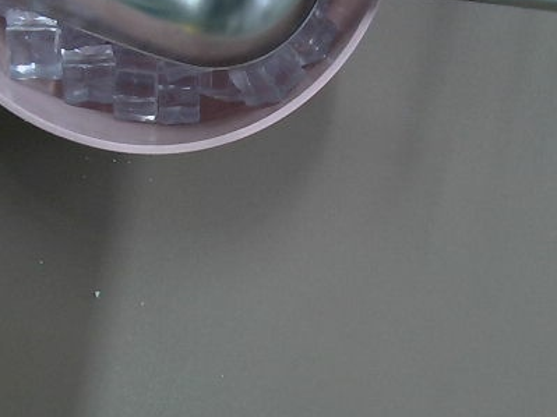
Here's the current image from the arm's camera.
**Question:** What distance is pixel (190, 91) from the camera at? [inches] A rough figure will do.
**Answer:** Somewhere near 12 inches.

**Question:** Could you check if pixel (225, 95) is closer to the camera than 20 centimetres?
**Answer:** no

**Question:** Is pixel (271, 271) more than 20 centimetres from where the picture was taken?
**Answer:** yes

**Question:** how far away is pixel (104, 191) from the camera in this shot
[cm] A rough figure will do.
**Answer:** 35 centimetres or so.

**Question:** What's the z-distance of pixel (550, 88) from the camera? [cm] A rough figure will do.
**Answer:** 37 centimetres.

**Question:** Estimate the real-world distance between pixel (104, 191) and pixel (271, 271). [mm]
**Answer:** roughly 103 millimetres

